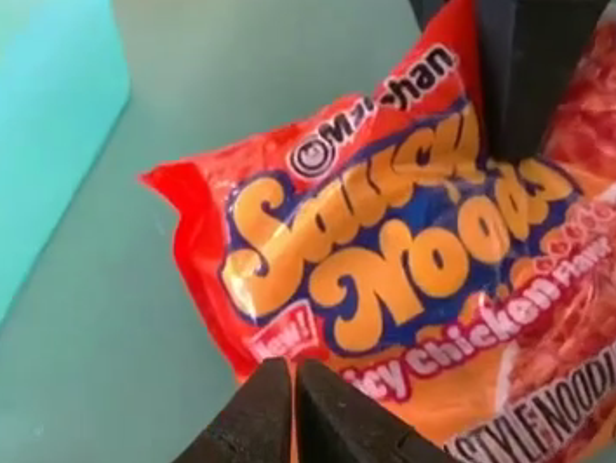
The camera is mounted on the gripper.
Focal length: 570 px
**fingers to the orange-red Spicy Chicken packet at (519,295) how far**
5.3 cm

